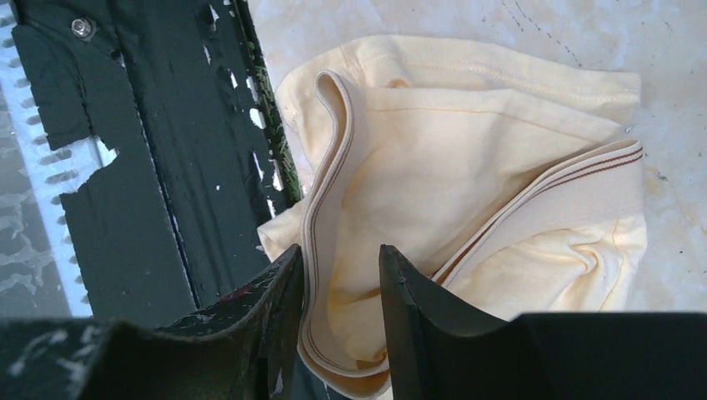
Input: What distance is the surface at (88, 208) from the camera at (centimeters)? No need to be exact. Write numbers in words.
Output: Nineteen centimetres
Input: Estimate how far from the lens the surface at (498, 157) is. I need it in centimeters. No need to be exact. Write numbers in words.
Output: Seventeen centimetres
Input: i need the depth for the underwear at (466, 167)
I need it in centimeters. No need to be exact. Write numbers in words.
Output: Seventeen centimetres
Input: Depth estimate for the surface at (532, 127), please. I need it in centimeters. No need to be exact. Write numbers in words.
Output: Seventeen centimetres
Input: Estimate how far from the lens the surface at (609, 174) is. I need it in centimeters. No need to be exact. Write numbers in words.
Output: Seventeen centimetres
